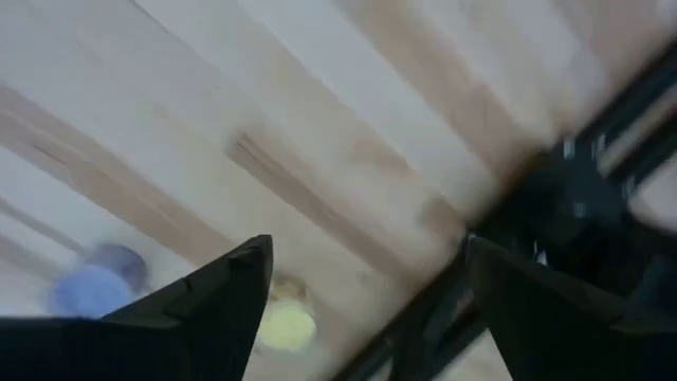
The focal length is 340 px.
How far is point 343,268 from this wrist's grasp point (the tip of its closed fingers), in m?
0.18

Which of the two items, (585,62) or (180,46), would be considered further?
(585,62)

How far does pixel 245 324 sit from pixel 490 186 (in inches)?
9.38

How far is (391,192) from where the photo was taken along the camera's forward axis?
0.26m

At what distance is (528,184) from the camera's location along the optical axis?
247mm

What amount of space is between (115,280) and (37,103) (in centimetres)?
12.5

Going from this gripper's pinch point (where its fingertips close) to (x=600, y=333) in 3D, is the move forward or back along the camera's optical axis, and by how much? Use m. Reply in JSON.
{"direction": "back", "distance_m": 0.050}

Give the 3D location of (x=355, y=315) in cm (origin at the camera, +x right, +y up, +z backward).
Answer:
(1.4, -10.7, -29.4)

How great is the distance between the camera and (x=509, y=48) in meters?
0.24

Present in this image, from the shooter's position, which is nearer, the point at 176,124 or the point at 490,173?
the point at 176,124

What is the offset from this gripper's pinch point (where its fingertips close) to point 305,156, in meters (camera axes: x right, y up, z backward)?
(-0.035, 0.043, -0.138)

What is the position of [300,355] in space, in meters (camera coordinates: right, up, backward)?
(-0.033, -0.142, -0.298)

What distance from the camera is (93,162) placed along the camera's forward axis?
23.0 cm

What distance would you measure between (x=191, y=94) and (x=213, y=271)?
0.18 meters

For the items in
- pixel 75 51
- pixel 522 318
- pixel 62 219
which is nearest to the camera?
pixel 522 318

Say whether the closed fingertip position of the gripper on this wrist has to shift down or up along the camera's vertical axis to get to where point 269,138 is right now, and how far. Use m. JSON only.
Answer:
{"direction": "up", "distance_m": 0.055}

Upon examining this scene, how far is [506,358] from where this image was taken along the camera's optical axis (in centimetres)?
8.7

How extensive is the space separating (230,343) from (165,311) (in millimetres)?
21

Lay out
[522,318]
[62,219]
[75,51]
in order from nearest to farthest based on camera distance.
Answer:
[522,318] → [75,51] → [62,219]

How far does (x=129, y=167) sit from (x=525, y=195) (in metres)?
0.28

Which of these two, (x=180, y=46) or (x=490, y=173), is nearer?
(x=180, y=46)

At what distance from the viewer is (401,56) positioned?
0.765 ft

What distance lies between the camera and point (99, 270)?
232mm

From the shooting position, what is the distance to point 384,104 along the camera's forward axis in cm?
24.2

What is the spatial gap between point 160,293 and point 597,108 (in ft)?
1.03

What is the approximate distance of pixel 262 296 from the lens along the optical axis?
0.10 meters

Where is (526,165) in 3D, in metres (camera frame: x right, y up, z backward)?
(0.146, 0.020, -0.269)
